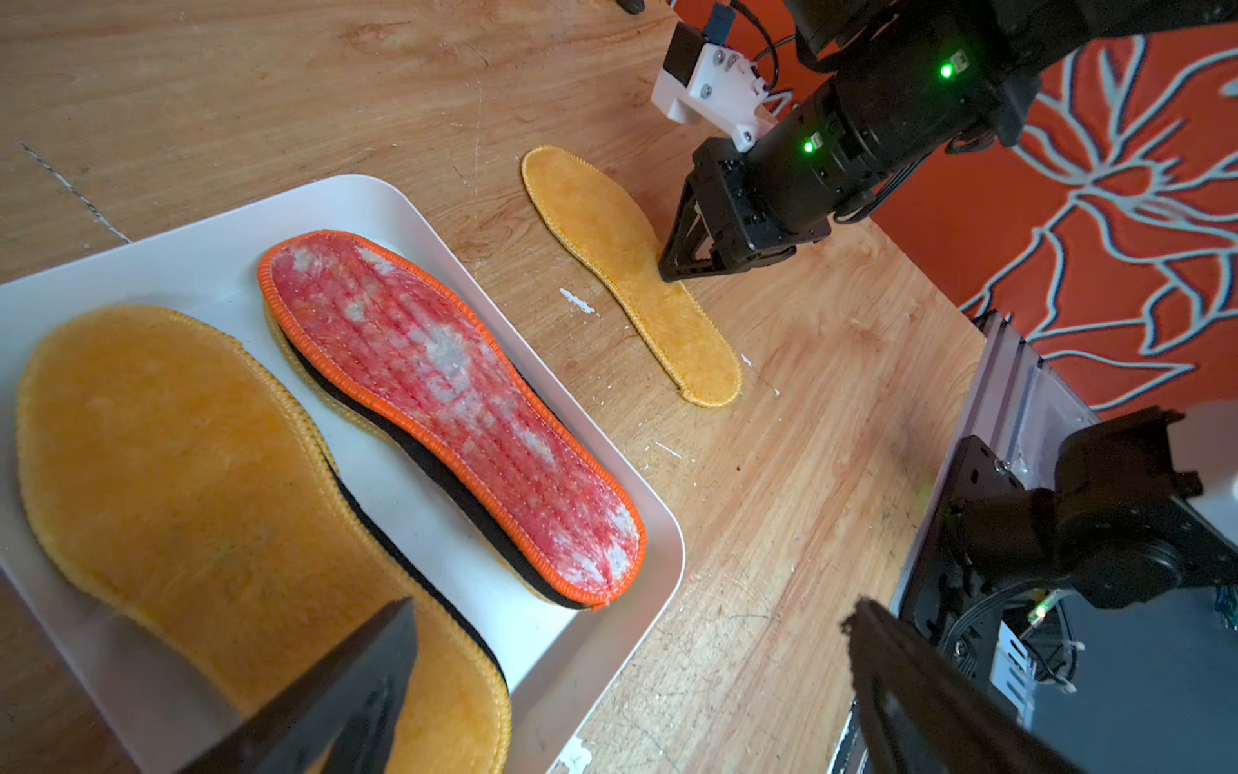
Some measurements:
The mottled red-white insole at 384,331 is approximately 0.057 m in width.
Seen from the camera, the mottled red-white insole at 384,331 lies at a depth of 0.218 m.
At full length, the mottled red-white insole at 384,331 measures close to 0.235 m.
